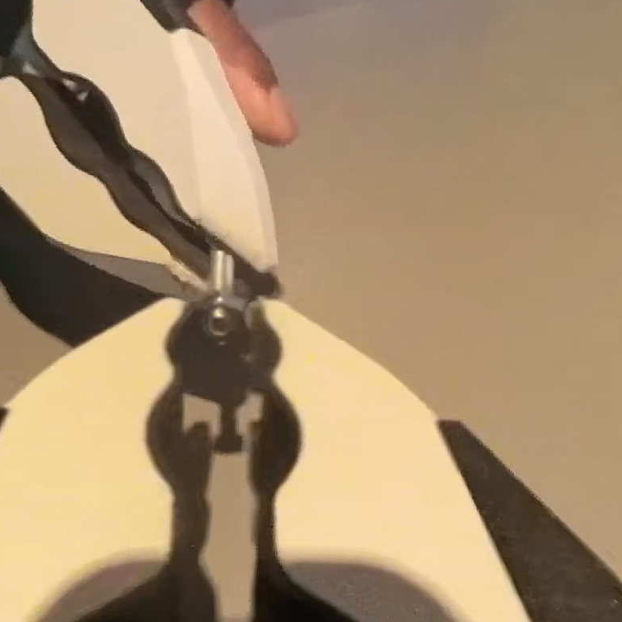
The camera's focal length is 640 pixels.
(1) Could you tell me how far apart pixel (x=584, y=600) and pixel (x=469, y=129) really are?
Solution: About 27.4 centimetres.
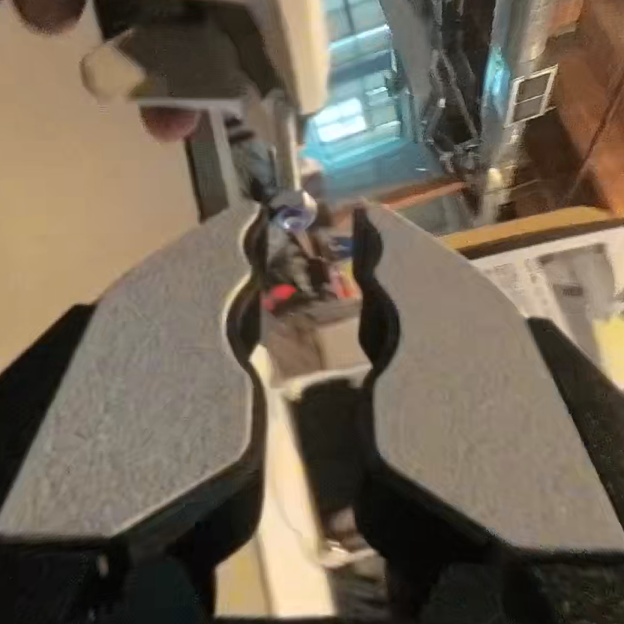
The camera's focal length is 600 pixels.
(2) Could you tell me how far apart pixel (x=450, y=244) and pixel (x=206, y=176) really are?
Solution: About 23.8 centimetres.
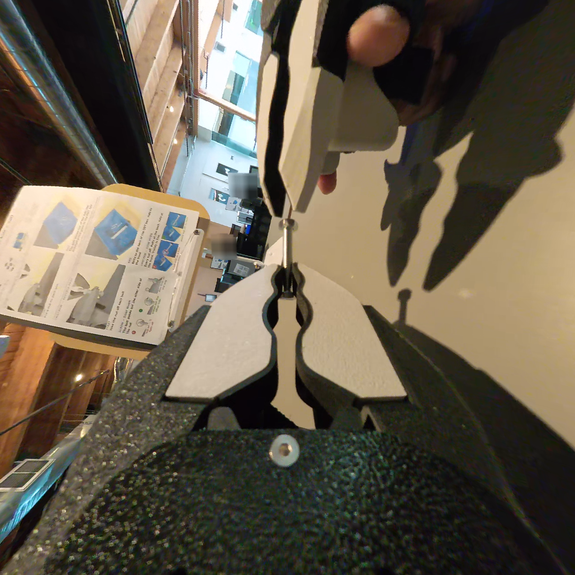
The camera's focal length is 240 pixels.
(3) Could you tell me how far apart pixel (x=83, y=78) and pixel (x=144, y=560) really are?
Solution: About 356.1 centimetres.
